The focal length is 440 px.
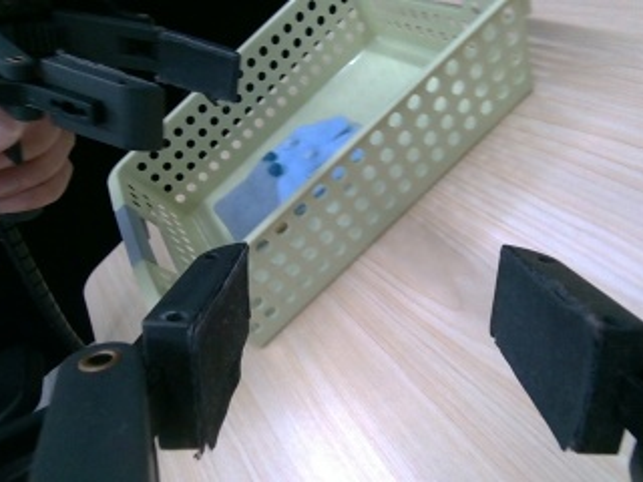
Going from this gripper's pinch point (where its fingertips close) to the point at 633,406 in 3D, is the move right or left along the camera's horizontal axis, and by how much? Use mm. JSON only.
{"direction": "right", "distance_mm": 35}

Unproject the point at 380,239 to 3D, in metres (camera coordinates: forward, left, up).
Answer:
(0.300, -0.041, 0.001)

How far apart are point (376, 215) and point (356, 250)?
27mm

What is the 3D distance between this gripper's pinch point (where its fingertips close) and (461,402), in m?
0.144

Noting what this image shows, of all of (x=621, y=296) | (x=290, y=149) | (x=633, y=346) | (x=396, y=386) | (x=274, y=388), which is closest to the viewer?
(x=633, y=346)

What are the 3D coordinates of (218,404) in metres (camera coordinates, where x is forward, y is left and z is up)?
(0.077, 0.018, -0.029)

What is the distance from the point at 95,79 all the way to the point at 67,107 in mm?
17

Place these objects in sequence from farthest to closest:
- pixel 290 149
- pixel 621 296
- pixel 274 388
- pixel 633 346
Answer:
1. pixel 290 149
2. pixel 274 388
3. pixel 621 296
4. pixel 633 346

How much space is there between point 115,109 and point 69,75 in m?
0.020

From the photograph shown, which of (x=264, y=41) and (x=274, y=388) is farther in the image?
(x=264, y=41)

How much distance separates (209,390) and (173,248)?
0.288m

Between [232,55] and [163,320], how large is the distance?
6.66 inches

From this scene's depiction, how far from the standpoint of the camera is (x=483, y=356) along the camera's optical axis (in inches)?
8.92

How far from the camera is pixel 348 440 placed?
0.787ft

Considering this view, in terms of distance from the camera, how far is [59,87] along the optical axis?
152mm

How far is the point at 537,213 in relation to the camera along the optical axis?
0.252 metres

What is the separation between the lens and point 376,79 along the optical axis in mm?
399

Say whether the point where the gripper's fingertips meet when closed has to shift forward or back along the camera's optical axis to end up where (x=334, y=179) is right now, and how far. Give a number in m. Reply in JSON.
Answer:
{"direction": "forward", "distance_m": 0.138}

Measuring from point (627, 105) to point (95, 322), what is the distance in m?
0.464

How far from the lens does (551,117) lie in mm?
283

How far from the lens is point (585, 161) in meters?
0.253

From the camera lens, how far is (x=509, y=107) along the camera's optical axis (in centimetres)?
29.7

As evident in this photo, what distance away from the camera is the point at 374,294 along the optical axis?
28.1 centimetres

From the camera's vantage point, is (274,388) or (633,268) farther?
(274,388)

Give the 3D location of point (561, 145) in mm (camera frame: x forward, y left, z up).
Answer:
(267, -149, 59)

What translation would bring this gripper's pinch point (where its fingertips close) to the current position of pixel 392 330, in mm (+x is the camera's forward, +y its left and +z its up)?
(148, -32, -45)

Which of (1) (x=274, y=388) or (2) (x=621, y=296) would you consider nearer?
(2) (x=621, y=296)
